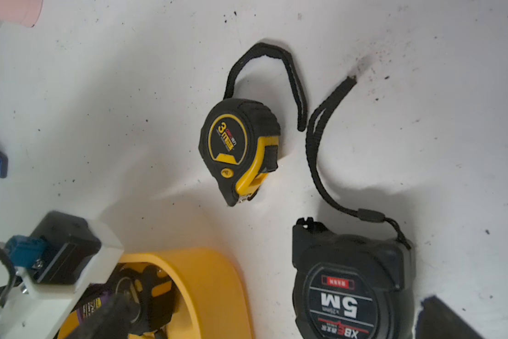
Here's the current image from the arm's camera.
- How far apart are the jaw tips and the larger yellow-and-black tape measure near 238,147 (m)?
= 0.135
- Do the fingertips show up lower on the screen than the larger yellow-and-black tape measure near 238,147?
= yes
